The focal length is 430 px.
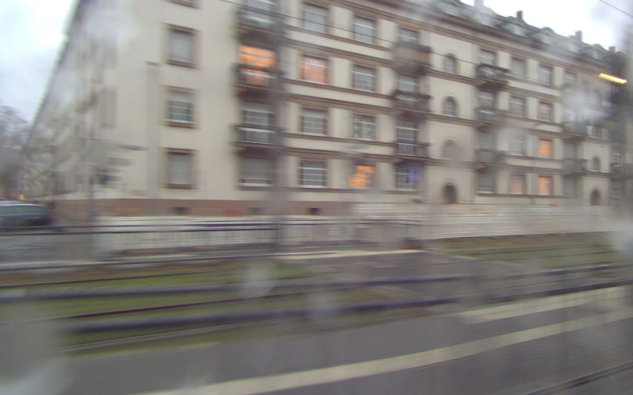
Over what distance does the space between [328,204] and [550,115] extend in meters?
23.5

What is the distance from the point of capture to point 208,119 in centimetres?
2444

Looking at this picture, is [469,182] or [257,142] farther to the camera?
[469,182]

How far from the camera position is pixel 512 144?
3509 cm

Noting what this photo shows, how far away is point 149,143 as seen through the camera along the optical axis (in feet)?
76.3

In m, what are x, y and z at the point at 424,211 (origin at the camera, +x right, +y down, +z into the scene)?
(4.95, 0.61, 19.24)

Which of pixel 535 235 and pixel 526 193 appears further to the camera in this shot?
pixel 526 193

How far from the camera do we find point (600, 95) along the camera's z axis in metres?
6.14

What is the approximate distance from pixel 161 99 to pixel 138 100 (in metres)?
1.13

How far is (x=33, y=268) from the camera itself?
31.3 feet

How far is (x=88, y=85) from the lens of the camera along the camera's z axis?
97.2 ft

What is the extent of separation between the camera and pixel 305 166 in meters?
27.1

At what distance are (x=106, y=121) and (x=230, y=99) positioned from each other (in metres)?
6.46

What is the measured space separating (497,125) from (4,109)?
49.7 m

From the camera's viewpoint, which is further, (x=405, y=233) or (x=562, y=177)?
(x=562, y=177)

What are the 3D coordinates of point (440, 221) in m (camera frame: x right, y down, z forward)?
(5.10, 0.94, 17.25)

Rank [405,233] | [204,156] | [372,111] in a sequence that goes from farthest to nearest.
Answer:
[372,111] → [204,156] → [405,233]

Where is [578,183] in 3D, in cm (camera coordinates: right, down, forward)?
(2474, -122, 3833)

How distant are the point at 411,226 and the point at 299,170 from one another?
11980 mm

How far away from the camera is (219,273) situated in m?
9.26

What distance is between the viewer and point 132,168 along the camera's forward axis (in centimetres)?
2292

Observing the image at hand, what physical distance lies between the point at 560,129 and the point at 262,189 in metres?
28.3

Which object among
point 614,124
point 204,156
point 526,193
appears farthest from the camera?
point 526,193
